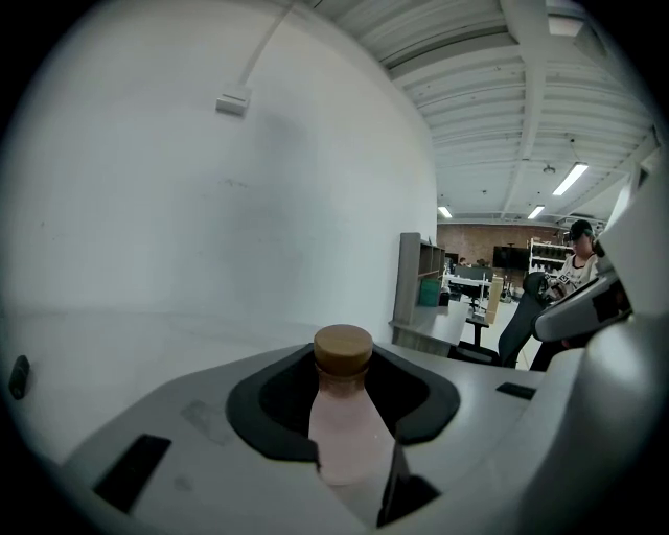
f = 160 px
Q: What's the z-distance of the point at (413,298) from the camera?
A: It's roughly 913 mm from the lens.
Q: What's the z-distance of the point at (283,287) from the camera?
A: It's roughly 470 mm from the lens.
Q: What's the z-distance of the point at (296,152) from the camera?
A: It's roughly 438 mm from the lens.
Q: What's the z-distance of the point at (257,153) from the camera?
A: It's roughly 360 mm from the lens.
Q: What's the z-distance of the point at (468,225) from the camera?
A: It's roughly 3725 mm from the lens.
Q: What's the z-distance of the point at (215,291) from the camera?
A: It's roughly 338 mm from the lens.
